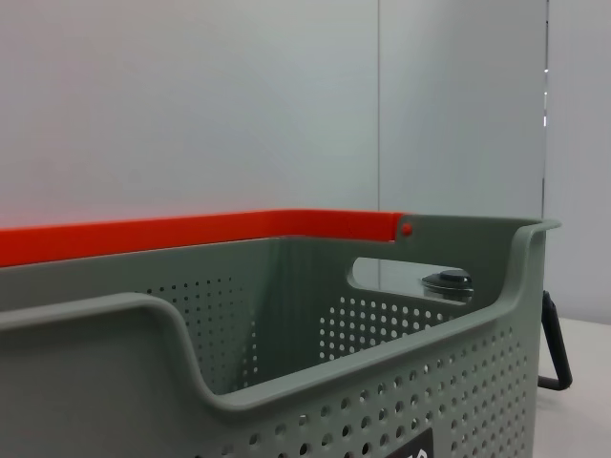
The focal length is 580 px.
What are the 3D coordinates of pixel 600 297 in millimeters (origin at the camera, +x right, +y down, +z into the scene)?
(445, 95, 871)

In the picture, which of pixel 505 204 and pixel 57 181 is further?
pixel 505 204

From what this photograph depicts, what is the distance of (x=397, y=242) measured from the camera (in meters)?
0.448

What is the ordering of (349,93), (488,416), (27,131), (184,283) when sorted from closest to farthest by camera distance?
1. (488,416)
2. (27,131)
3. (184,283)
4. (349,93)

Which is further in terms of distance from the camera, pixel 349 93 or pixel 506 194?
pixel 506 194

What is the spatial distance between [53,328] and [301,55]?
0.453m

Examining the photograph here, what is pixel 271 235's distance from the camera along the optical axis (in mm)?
507

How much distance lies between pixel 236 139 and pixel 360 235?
0.137m

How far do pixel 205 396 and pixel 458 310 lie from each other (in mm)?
282

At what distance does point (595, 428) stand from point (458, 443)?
0.307 m

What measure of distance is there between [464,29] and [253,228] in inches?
16.61

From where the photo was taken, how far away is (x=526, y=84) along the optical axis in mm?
855

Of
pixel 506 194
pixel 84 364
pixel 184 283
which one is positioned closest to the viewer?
pixel 84 364

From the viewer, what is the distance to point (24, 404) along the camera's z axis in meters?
0.140

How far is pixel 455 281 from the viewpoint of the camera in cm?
56.2

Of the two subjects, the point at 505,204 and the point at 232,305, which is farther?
the point at 505,204

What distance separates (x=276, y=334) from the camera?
0.507 metres

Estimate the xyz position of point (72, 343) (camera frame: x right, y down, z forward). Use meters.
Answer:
(-0.056, 0.027, 0.145)

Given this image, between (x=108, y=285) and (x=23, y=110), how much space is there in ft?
0.423

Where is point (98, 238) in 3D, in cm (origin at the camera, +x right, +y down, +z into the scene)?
(-14.0, 0.3, 40.8)

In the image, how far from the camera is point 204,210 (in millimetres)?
484

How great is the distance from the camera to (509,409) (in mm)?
314

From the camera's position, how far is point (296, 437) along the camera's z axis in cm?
19.8
